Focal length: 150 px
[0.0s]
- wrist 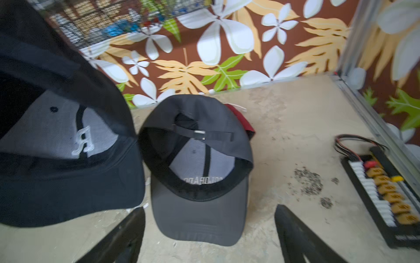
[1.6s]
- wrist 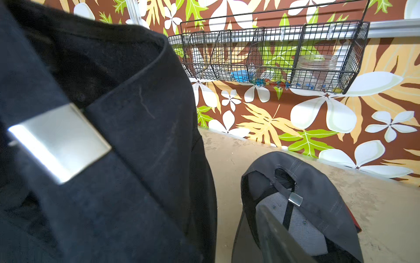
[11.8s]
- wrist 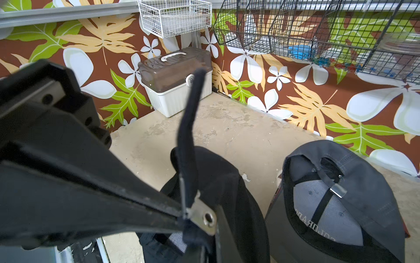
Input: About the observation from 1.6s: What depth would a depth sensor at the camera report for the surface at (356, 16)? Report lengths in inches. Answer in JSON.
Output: {"result_in": 14.3}
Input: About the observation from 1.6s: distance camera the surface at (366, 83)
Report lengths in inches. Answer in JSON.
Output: {"result_in": 16.2}
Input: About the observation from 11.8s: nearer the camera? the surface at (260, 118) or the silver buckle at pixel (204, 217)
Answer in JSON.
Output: {"result": "silver buckle at pixel (204, 217)"}
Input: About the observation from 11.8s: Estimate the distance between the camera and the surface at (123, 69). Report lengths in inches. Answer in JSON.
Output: {"result_in": 25.3}
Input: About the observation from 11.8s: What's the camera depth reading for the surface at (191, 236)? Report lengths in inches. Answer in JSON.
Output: {"result_in": 2.7}
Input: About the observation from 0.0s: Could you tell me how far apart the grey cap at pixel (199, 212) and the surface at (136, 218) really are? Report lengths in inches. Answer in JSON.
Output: {"result_in": 8.2}
